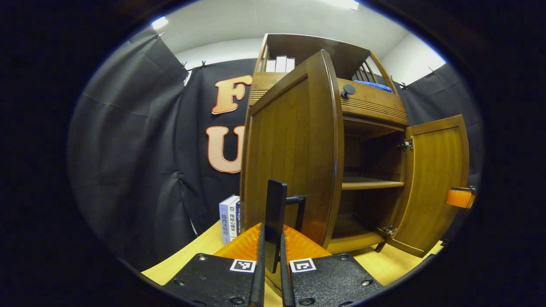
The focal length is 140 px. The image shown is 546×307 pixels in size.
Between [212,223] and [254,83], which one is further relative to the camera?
[212,223]

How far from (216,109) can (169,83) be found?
47.0cm

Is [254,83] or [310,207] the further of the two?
[254,83]

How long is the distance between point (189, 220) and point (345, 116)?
113.4 cm

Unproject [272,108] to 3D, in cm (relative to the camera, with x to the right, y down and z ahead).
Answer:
(-0.1, -10.6, 27.4)

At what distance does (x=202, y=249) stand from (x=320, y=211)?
57.1 cm

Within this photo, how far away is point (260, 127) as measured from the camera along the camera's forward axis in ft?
1.035

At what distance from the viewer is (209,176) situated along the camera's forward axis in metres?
0.836

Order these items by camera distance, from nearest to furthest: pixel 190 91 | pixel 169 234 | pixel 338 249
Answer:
1. pixel 338 249
2. pixel 169 234
3. pixel 190 91

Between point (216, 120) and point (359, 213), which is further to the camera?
point (216, 120)

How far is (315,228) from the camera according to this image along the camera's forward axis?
0.416 feet

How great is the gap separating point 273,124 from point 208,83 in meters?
0.912

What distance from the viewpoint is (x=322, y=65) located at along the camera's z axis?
14.1 centimetres

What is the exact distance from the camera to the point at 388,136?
43.5 centimetres

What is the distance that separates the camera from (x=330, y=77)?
0.134 m

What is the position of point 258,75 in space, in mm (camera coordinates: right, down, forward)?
(-48, -285, 381)

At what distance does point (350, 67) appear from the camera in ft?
2.026

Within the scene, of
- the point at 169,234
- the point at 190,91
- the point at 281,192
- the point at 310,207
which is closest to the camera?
the point at 281,192

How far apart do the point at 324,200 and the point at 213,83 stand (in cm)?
106.4

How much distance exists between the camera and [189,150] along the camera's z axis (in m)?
0.812

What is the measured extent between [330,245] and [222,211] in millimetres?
465

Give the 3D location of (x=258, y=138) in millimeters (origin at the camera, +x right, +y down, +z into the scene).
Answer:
(-33, -38, 317)

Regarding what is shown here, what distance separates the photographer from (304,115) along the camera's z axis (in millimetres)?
174
